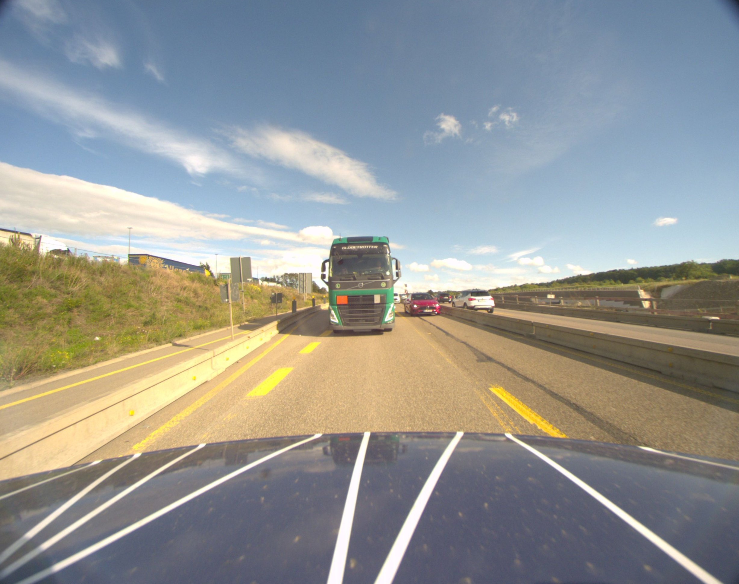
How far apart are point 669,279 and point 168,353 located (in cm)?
10558

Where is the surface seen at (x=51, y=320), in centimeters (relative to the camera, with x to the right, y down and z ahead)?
(-1137, 103, 974)

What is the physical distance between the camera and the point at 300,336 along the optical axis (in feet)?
36.3

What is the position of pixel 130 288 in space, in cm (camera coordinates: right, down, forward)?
(-1277, -16, 1457)

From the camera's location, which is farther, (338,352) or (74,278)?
(74,278)

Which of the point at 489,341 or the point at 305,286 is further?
the point at 305,286

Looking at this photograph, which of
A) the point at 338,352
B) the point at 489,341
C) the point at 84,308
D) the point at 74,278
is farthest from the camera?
the point at 74,278

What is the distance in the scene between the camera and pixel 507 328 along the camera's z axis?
989 cm

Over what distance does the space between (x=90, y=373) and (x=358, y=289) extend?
275 inches

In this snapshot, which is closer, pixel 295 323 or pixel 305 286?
pixel 295 323

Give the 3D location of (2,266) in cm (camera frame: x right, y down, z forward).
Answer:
(-1365, -97, 1014)

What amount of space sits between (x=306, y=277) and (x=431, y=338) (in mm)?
32853

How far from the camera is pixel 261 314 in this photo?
18360mm

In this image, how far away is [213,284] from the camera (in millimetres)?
25577

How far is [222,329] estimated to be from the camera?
1288cm

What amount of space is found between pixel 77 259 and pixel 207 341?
33.5ft

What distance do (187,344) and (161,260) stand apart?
38.4 meters

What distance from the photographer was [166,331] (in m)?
10.2

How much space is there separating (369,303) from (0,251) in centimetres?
1500

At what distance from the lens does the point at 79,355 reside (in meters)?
7.15

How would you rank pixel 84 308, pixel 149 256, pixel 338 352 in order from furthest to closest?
1. pixel 149 256
2. pixel 84 308
3. pixel 338 352

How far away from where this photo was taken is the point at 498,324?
416 inches

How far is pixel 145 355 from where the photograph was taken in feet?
25.3
